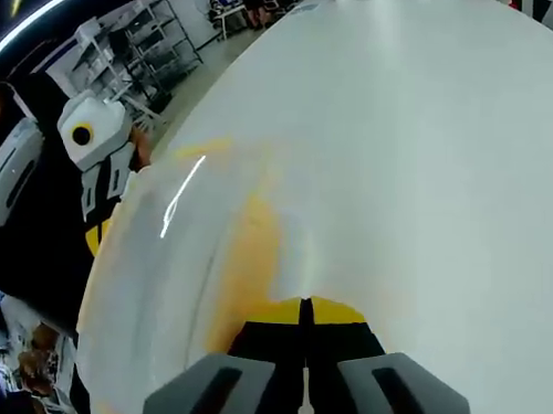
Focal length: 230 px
### camera to the surface at (369, 319) distance pls
Answer in millimetres.
128

### what depth is the surface at (364, 25) at
Answer in millimetres.
404

### Which is the closer of the two, the surface at (149, 251) or the surface at (428, 298)?
surface at (428, 298)

### Determine whether the surface at (199, 23) is positioned farther from the camera than the surface at (410, 198). (yes/no)
Yes

### distance camera the surface at (498, 276)
Answer in millimetres.
98

